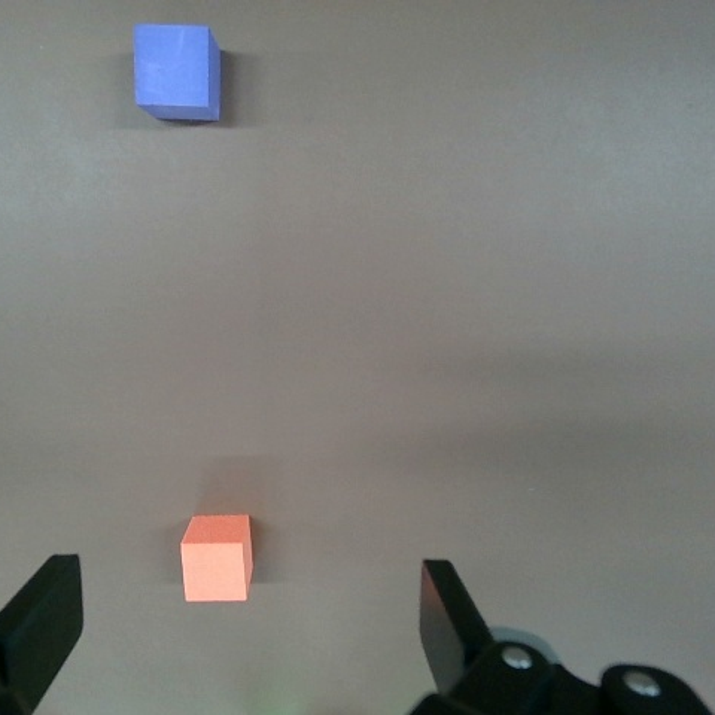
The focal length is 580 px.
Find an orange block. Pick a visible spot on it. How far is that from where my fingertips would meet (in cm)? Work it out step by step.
Where the fingertips would meet: pixel (256, 569), depth ~ 16.4 cm
Orange block: pixel (215, 557), depth ~ 54.9 cm
Ahead = object depth - fingertip depth = 54.9 - 16.4 = 38.5 cm
Right of the fingertips ~ -6.5 cm
Down from the fingertips ~ 12.9 cm
Total distance = sqrt(ahead**2 + right**2 + down**2) = sqrt(38.5**2 + (-6.5)**2 + 12.9**2) = 41.1 cm
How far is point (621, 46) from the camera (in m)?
0.496
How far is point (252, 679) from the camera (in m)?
0.641
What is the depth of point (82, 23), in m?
0.501
